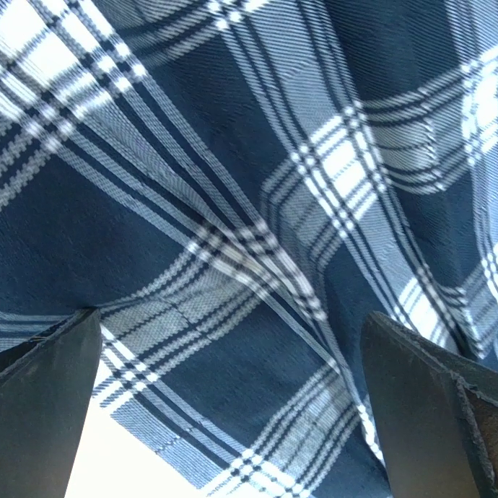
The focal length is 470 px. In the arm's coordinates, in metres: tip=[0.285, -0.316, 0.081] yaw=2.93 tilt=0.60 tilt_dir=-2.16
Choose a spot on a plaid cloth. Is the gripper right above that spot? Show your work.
Plaid cloth: pixel (240, 170)
Spot straight below the gripper: (214, 295)
Gap right in the image ≈ 0.009 m
Gap up in the image ≈ 0.045 m
Image right, in the arm's axes = (cos(yaw), sin(yaw)) = (cos(2.93), sin(2.93)) = (-0.978, 0.210)
Image up, in the arm's axes = (-sin(yaw), cos(yaw)) = (-0.210, -0.978)
Move = gap right · image right + gap up · image up = 0.009 · (-0.978, 0.210) + 0.045 · (-0.210, -0.978) = (-0.018, -0.042) m
Target = tip + move = (0.285, -0.316) + (-0.018, -0.042) = (0.267, -0.358) m
Distance to move = √((-0.018)² + (-0.042)²) = 0.046 m
Lined up (within 0.02 m)? 0.046 ≥ 0.02, so no
